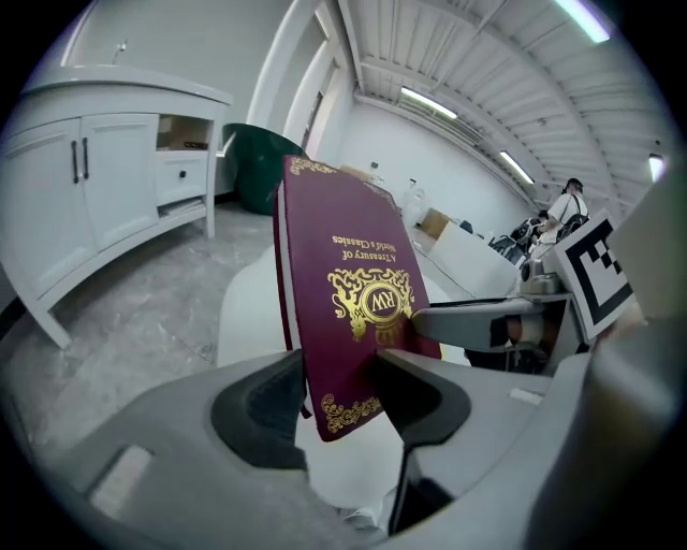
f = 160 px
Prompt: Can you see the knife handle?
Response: No.

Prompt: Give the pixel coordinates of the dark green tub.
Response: (262,161)

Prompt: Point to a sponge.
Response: I can't tell, because I don't see any sponge.

